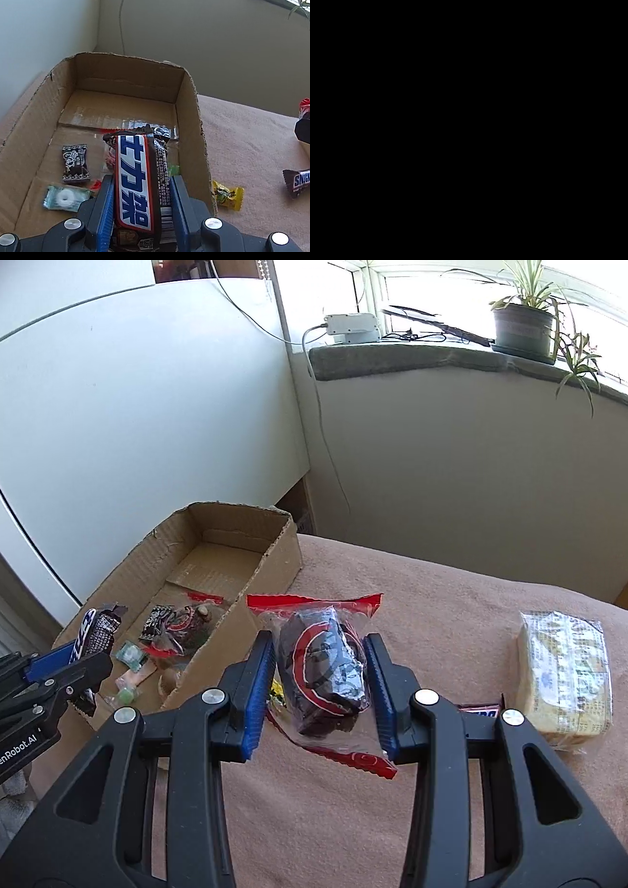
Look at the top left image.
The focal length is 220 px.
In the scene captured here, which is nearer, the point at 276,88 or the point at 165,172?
the point at 165,172

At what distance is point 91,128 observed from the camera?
0.874 feet

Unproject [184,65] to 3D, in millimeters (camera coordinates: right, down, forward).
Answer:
(102, -203, 735)

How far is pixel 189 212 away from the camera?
0.085 meters

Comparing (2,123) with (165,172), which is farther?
(2,123)

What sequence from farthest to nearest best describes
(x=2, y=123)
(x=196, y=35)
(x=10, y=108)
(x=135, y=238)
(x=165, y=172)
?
(x=196, y=35)
(x=10, y=108)
(x=2, y=123)
(x=165, y=172)
(x=135, y=238)

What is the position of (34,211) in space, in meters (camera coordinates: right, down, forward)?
(-0.113, 0.081, 0.177)

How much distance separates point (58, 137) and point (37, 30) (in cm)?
20.5

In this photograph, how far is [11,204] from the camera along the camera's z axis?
0.160m

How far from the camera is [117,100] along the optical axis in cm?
31.7

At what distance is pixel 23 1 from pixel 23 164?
23.6 centimetres

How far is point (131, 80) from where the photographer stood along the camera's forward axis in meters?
0.315

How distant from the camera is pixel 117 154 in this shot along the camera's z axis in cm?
11.7

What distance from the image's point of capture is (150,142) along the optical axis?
12.4cm

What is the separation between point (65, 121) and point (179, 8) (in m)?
0.531

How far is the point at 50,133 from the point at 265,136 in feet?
1.024

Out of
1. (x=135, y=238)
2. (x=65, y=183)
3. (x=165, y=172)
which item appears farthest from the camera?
(x=65, y=183)

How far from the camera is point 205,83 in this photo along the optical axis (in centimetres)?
77.4

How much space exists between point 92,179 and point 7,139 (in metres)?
0.096

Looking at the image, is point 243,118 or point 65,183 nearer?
point 65,183

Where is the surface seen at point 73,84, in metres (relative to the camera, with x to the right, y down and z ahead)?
(-0.119, -0.061, 0.306)

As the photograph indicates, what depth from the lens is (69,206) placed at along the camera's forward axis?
183 millimetres

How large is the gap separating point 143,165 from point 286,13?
0.754m
